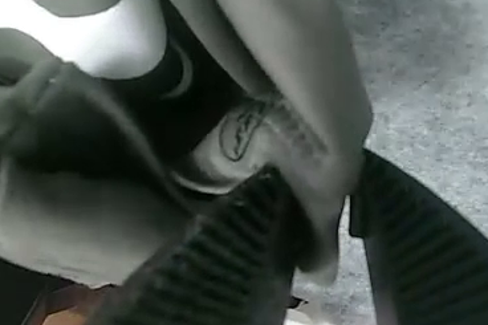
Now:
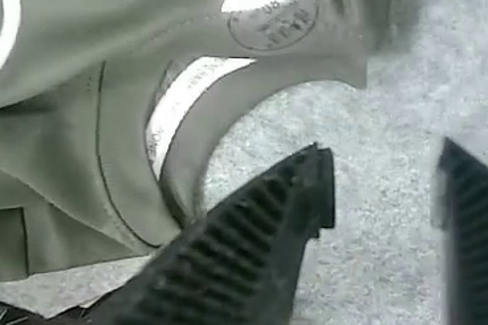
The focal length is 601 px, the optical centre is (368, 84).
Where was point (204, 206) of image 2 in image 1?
hidden
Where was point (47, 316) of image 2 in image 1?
[91, 285]
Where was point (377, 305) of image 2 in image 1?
hidden
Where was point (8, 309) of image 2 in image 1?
[51, 278]
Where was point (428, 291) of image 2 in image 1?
out of view
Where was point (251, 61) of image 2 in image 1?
moved
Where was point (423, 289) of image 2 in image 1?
hidden
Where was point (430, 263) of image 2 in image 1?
out of view
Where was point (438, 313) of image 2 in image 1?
out of view
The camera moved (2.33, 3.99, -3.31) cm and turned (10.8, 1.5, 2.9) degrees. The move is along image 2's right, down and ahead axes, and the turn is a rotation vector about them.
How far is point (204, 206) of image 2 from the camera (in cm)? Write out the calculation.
In image 1: hidden, so can't triangulate
Depth by eye ≈ 24.9 cm
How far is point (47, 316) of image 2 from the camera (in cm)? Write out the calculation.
In image 1: (91, 285)
Lens distortion: small
With the camera's turn undone = (91, 285) rotated by (-10.8, -1.5, -2.9) degrees = (60, 441)
Parallax in y = 441 − 316 = 125 px
Pixels from centre = 441 − 84 = 357 px
Depth = (focal length × move down − pixels from centre × move ahead) / parallax = (601 × 3.99 − 357 × (-3.31)) / 125 = (2397.99 − (-1181.67)) / 125 = 3579.66 / 125 = 28.6 cm
